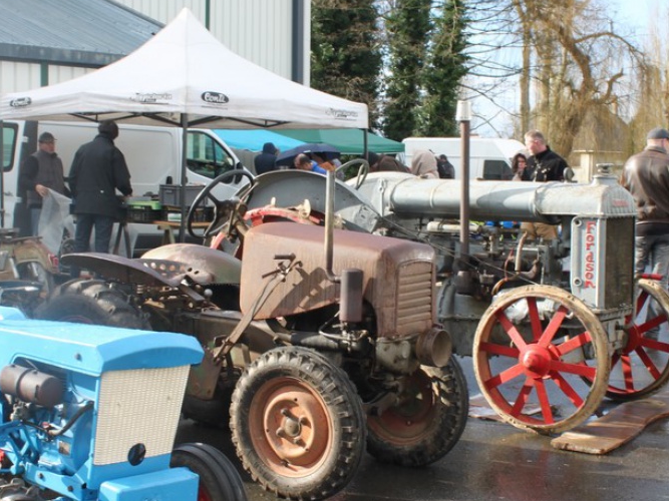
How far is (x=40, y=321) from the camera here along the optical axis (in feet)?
15.7

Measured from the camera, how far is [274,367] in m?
5.54

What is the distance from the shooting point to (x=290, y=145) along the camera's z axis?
25.3m

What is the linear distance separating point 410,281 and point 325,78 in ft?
94.9

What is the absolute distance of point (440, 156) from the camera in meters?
19.7

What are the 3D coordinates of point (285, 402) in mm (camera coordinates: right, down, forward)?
(-237, 734, 5617)

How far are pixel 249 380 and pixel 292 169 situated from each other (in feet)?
7.82

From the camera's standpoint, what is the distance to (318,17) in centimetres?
3391

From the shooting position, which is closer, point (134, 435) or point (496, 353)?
point (134, 435)

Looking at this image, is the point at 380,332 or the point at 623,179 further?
the point at 623,179

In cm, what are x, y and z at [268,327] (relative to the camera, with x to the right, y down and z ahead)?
(-34, 40, 602)

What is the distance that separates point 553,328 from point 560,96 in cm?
3138

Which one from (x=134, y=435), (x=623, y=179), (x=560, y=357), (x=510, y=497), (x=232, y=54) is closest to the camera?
(x=134, y=435)

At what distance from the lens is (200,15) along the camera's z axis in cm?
2323

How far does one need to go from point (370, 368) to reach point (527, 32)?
31926 mm

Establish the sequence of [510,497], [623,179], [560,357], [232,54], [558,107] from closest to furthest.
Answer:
[510,497] → [560,357] → [623,179] → [232,54] → [558,107]

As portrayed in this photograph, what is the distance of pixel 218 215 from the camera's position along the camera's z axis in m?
7.51

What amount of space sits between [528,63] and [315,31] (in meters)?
7.18

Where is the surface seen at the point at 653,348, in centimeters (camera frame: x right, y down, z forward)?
(223, 69, 815)

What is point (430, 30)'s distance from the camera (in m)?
35.0

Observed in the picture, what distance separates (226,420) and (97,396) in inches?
119

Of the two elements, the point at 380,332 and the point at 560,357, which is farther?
the point at 560,357

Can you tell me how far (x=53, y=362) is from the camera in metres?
4.10
